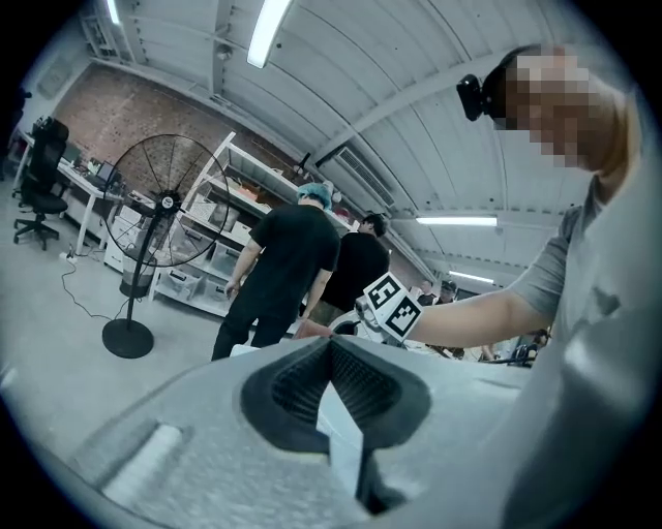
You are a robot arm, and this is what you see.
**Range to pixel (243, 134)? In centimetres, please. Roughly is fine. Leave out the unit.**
182

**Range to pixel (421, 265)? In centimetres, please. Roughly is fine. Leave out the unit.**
435

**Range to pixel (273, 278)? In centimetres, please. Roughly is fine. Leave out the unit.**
80

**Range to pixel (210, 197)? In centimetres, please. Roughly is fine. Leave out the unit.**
173

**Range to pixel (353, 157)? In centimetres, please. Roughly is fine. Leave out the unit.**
194

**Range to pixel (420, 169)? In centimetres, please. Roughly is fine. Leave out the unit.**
185

